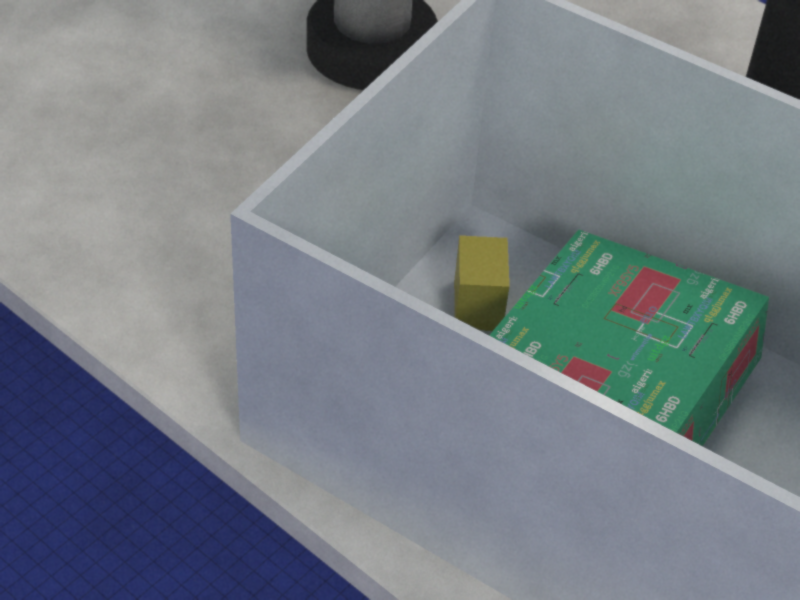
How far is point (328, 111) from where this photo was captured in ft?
4.264

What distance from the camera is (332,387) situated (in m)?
0.954

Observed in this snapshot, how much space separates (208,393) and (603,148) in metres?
0.333

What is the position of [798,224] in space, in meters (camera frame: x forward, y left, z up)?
(1.051, -0.272, 0.052)

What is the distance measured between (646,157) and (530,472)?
301mm

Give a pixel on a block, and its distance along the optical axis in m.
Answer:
(481, 281), 1.105 m

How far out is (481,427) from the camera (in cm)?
89.1

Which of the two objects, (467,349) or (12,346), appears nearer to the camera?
(467,349)

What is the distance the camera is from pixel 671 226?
111.9cm

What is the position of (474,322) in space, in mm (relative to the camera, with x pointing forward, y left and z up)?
(1132, -55, -17)

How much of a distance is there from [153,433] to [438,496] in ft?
3.137

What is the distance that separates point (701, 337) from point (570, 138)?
0.182 metres

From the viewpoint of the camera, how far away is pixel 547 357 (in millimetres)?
1038

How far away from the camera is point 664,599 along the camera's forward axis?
893mm

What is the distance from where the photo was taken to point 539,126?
3.715ft

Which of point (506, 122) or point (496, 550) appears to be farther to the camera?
point (506, 122)

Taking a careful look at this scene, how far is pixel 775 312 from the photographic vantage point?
1.113 metres
